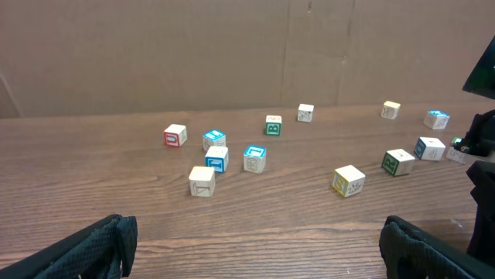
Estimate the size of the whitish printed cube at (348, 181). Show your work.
Real span: about 4.3 cm
Edge pixels: (335, 171), (360, 190)
Apparent span = sqrt((360 - 335)^2 + (190 - 171)^2) = 31 px
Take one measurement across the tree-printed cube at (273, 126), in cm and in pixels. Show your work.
Real span: about 3.9 cm
Edge pixels: (273, 115), (273, 135)
Apparent span = 135 - 115 = 20 px
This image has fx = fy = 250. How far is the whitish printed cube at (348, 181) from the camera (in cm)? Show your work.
Depth = focal length * real span / apparent span = 250 * 4.3 / 31 = 34.7 cm
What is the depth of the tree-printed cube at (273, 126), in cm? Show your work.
Depth = focal length * real span / apparent span = 250 * 3.9 / 20 = 48.8 cm
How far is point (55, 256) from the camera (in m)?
0.063
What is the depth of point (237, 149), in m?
0.455
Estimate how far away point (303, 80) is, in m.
0.613
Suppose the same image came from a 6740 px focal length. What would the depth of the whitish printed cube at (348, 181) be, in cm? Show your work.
Depth = focal length * real span / apparent span = 6740 * 4.3 / 31 = 934.9 cm
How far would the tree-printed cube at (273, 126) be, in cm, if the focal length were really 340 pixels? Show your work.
Depth = focal length * real span / apparent span = 340 * 3.9 / 20 = 66.3 cm
